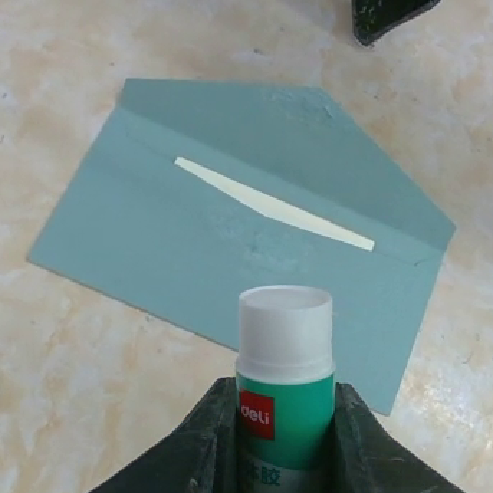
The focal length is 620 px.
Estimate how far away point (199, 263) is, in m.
0.357
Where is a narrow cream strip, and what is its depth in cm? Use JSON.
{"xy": [275, 203], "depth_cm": 37.5}
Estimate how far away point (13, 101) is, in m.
0.366
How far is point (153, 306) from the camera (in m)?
0.346
